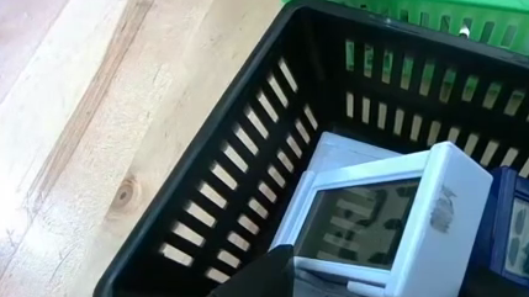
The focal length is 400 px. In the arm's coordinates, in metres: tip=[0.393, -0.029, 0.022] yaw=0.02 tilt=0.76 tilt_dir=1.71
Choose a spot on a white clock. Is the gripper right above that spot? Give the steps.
White clock: pixel (389, 229)
Spot straight below the gripper: (361, 258)
Gap right in the picture ≈ 0.006 m
Gap up in the picture ≈ 0.001 m
Picture right, in the arm's axes = (cos(yaw), sin(yaw)) = (cos(0.02), sin(0.02)) = (1.000, 0.020)
Picture up, in the arm's axes = (-sin(yaw), cos(yaw)) = (-0.020, 1.000)
Move = gap right × picture right + gap up × picture up = 0.006 × (1.000, 0.020) + 0.001 × (-0.020, 1.000) = (0.006, 0.001) m
Goal = tip + move = (0.393, -0.029) + (0.006, 0.001) = (0.399, -0.028) m
Length of the move = √(0.006² + 0.001²) = 0.006 m
Lined up (within 0.02 m)? 0.006 < 0.02, so yes
